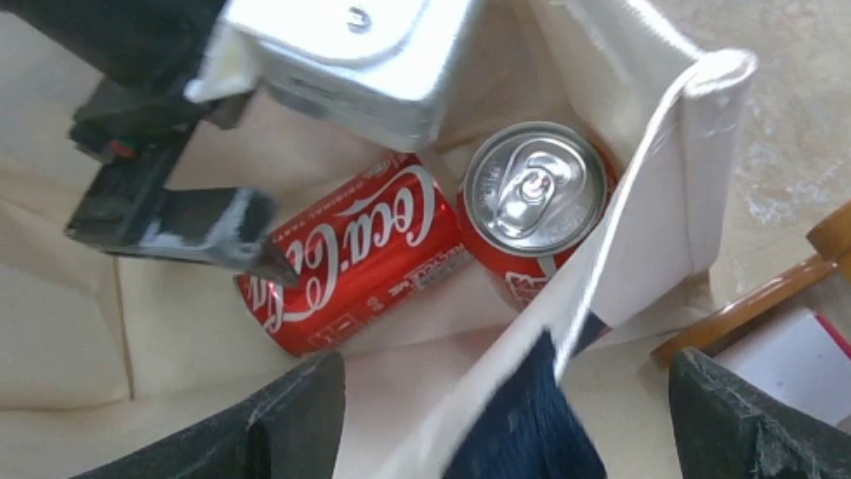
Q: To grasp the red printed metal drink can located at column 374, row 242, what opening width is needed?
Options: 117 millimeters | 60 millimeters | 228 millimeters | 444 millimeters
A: 60 millimeters
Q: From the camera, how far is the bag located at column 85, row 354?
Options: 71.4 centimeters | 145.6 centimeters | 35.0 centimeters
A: 35.0 centimeters
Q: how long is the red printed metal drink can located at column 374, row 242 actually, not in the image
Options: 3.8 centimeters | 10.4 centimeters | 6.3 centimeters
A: 10.4 centimeters
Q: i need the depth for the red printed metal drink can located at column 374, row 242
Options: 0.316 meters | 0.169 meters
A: 0.316 meters
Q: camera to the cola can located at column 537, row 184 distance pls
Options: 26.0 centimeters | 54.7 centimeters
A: 26.0 centimeters
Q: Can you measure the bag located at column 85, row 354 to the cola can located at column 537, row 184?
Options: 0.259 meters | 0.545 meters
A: 0.259 meters
